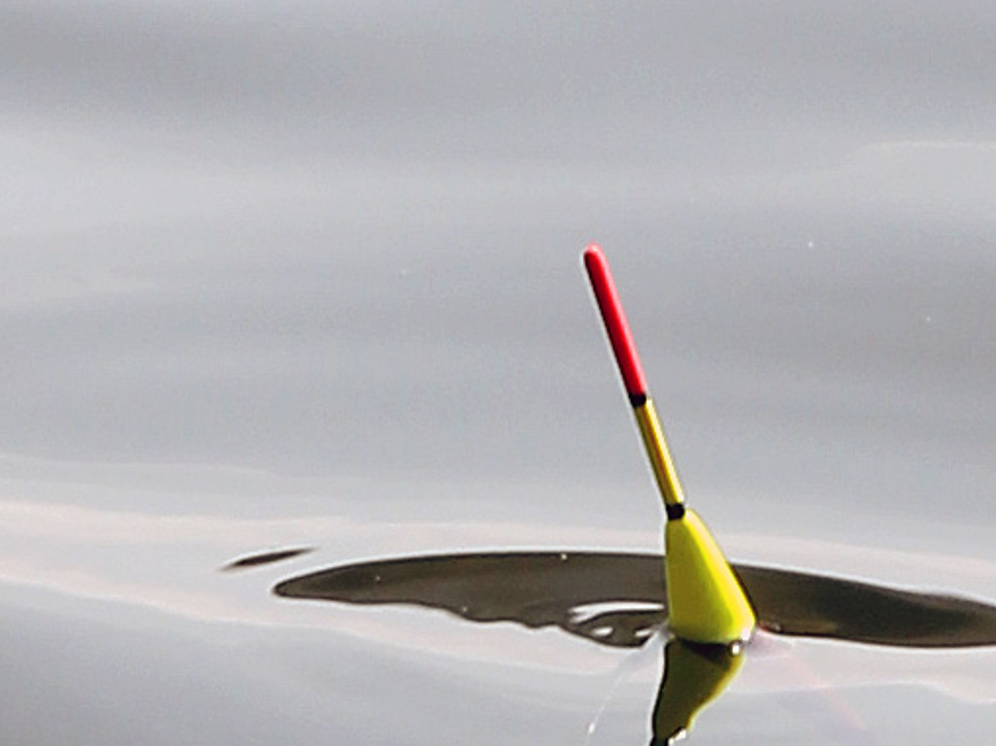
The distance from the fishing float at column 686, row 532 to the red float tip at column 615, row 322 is 5.0 cm.
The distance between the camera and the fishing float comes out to 83.3 cm.
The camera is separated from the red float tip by 82.7 cm.
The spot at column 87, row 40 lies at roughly 114.9 cm from the camera.
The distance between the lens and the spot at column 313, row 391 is 96.6 cm.
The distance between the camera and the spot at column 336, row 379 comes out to 97.1 cm.
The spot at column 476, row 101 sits 110.7 cm from the camera.
